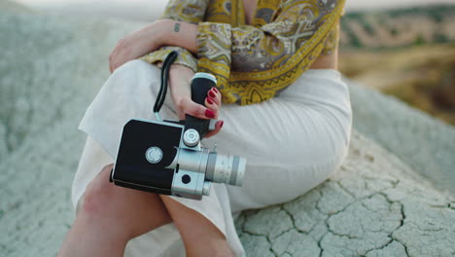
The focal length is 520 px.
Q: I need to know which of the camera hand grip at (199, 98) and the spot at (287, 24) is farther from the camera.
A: The spot at (287, 24) is more distant.
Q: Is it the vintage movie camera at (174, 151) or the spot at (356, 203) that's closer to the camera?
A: The vintage movie camera at (174, 151) is closer to the camera.
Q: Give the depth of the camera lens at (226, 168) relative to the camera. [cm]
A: The depth is 70.8 centimeters.
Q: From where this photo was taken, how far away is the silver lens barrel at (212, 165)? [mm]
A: I'd say 709 millimeters.
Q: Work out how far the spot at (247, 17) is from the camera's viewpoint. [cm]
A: 101.0 centimeters.
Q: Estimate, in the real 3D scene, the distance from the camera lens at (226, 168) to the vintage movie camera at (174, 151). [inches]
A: The distance is about 3.0 inches.
